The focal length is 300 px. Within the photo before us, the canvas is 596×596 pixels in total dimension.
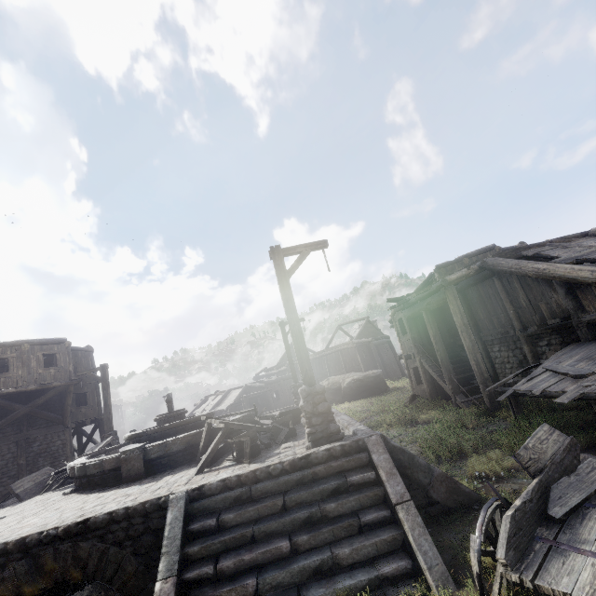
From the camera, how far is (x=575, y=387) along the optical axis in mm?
6660

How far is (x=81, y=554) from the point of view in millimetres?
5047

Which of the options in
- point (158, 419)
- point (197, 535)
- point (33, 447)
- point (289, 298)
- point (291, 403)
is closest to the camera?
point (197, 535)

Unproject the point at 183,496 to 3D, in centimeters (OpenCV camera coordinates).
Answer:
(-201, 351, 526)

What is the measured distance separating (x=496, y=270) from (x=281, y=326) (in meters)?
10.7

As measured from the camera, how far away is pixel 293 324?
7.14 m

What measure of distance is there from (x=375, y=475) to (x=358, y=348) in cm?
3006

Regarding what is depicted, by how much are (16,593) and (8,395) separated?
19015mm

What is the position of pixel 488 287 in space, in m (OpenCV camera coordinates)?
(8.15, -0.46, 12.76)

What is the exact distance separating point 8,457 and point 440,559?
25.0m

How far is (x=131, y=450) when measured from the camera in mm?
8016

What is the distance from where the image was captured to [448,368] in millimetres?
13320

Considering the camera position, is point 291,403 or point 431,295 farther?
point 291,403

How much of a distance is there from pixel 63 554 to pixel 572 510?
7611 mm

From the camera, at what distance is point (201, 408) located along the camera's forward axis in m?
30.2

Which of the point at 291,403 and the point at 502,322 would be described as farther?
the point at 291,403

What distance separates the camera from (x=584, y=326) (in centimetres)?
903

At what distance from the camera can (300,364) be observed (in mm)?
6895

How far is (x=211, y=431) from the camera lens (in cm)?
902

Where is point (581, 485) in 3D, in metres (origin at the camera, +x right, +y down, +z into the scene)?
(3.68, 2.44, 3.87)

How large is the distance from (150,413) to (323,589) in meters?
84.3

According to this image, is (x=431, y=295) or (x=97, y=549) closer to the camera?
(x=97, y=549)

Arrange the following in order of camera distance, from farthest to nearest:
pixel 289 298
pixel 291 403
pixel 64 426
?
pixel 291 403 → pixel 64 426 → pixel 289 298
